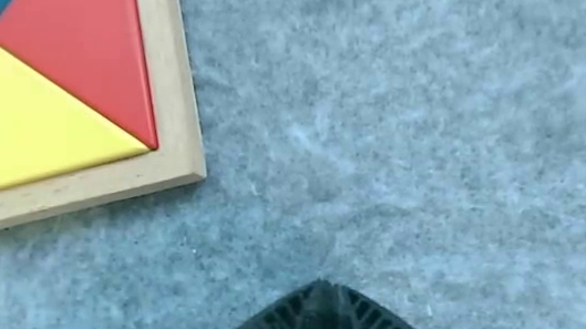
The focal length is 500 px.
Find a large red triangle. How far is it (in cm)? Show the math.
Pixel: (70, 23)
Endpoints: (14, 55), (140, 36)
Span in pixels = √((140 - 14)² + (55 - 36)²) = 127 px
True span ≈ 3.9 cm
Depth = focal length × true span / span in pixels = 500 × 3.9 / 127 = 15.4 cm
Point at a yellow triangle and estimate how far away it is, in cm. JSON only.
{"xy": [51, 134], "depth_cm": 14.2}
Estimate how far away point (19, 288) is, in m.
0.148
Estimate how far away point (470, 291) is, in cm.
13.1
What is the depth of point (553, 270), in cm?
12.9
